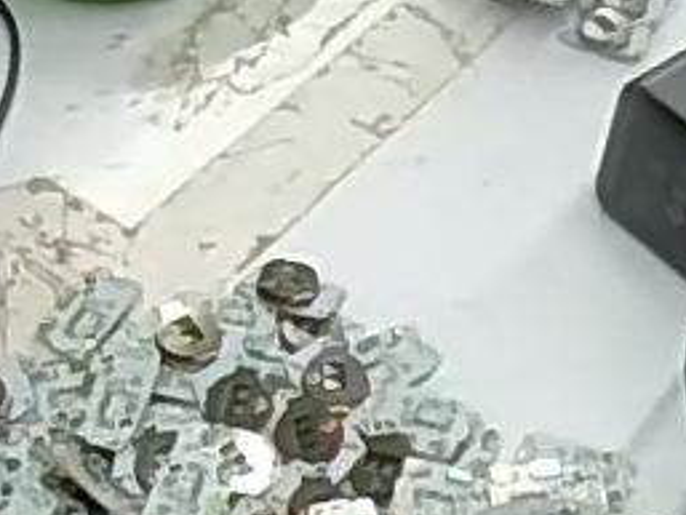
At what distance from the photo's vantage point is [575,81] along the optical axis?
493mm

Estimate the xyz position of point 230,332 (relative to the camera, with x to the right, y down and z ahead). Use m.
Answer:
(-0.031, 0.021, 0.411)

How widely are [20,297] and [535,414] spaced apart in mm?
148

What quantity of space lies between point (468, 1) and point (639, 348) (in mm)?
155

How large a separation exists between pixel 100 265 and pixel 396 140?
10.5cm

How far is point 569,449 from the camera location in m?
0.394

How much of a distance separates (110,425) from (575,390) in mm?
128

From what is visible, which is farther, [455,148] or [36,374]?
[455,148]

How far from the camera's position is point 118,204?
447 millimetres

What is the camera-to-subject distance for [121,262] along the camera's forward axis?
0.433 metres

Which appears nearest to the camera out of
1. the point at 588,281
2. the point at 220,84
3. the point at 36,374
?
the point at 36,374

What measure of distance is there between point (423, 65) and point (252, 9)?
6.3 cm

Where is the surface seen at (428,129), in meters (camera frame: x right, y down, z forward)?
(0.027, -0.041, 0.477)

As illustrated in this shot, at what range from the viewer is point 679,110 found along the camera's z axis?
0.415 metres

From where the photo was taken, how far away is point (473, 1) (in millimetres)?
518

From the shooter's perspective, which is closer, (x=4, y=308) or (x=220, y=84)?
(x=4, y=308)

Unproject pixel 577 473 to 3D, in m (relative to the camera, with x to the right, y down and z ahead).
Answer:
(0.060, 0.055, 0.384)

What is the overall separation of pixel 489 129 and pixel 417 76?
0.033m

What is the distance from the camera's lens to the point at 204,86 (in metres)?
0.483

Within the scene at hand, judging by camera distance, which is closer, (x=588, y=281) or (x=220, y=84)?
(x=588, y=281)

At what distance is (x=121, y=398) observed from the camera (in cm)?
38.7

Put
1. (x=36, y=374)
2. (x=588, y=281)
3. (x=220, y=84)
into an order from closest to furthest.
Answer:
(x=36, y=374)
(x=588, y=281)
(x=220, y=84)

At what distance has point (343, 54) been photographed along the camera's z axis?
0.498 metres
